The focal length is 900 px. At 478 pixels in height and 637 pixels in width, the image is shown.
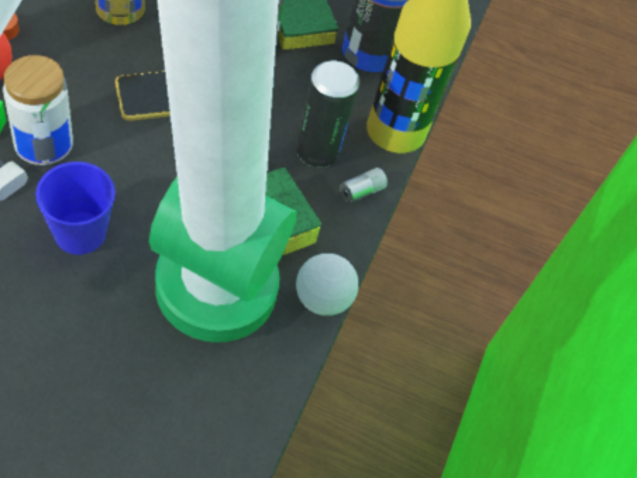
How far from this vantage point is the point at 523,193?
2.31 metres

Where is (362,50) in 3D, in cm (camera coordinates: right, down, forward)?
(5.6, -24.2, 117.9)

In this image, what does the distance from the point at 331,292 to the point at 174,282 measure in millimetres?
167

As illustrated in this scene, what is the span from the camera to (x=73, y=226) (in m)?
0.92

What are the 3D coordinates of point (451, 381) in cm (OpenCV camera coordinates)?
(28.6, 30.9, 198.7)

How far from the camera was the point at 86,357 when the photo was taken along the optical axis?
3.027ft

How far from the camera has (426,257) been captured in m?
2.16

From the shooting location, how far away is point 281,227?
2.832 ft

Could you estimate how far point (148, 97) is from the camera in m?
1.12

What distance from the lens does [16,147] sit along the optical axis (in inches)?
40.77

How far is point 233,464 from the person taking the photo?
88.6 cm

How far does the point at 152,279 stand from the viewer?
98.7cm

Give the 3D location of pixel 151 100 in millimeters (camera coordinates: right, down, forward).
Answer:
(-209, -173, 1118)

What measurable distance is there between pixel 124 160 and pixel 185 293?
0.22 m
